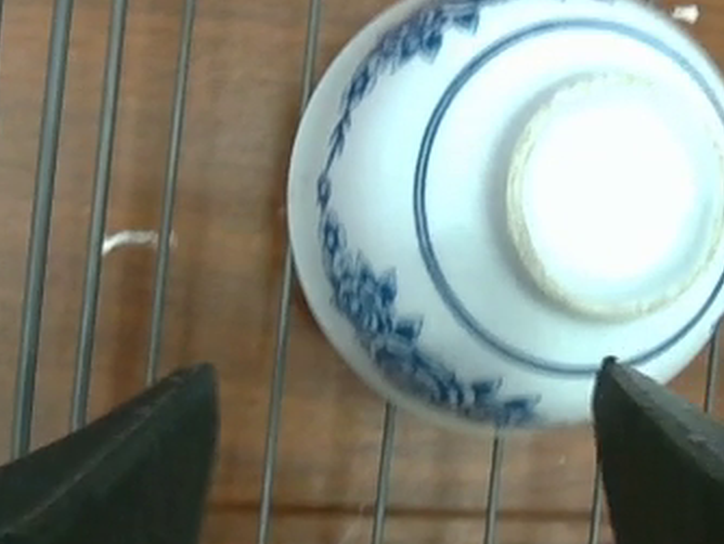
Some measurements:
Input: What's the distance to the small blue-white patterned bowl at pixel x=525, y=200 from the camera position?
Output: 6.3 inches
Input: Camera-wise, point x=447, y=57 or point x=204, y=532, which is closer?
Output: point x=447, y=57
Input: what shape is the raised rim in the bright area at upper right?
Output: It's a circular ring.
Input: Give me the range from the camera to point x=601, y=31.
Output: 6.9 inches
Input: between point x=428, y=120 and point x=215, y=92 which is further from camera
Output: point x=215, y=92
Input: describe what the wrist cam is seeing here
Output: An upside-down white bowl with a blue floral pattern sits on a rack of thin metal bars above a brown wood-look surface, with dark gripper fingers at the bottom corners.
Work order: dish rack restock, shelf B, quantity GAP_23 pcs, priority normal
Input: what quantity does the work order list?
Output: GAP_23 pcs
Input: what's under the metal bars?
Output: A brown wood-look surface is under the bars.
